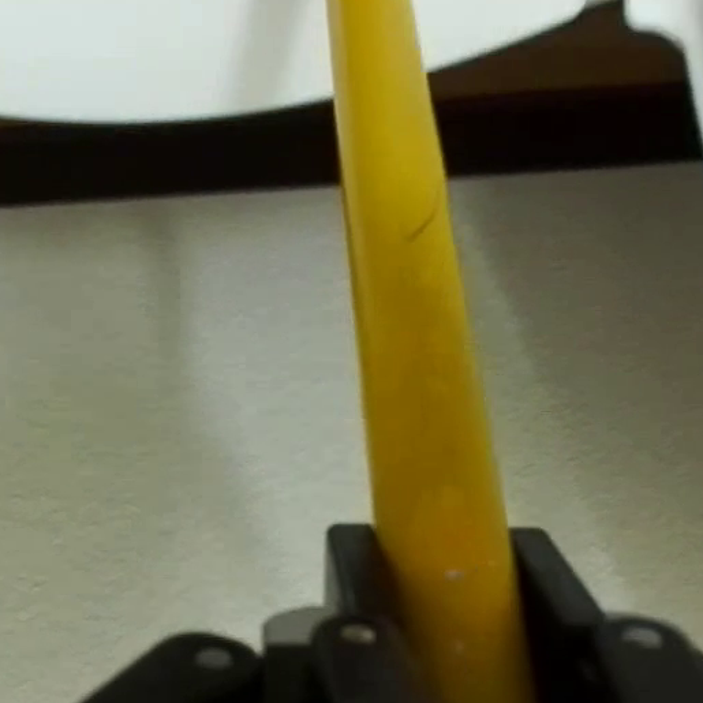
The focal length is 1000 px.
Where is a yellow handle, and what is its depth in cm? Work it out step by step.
Pixel: (427, 434)
Edge pixels: (363, 407), (480, 387)
Size in the image = √((480 − 363)² + (407 − 387)²) = 119 px
Actual size ≈ 1.9 cm
Depth = focal length × actual size ÷ size in the image = 1000 × 1.9 ÷ 119 = 16.0 cm
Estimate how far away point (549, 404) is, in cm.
70.9
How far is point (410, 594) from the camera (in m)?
0.15
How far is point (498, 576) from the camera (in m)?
0.15
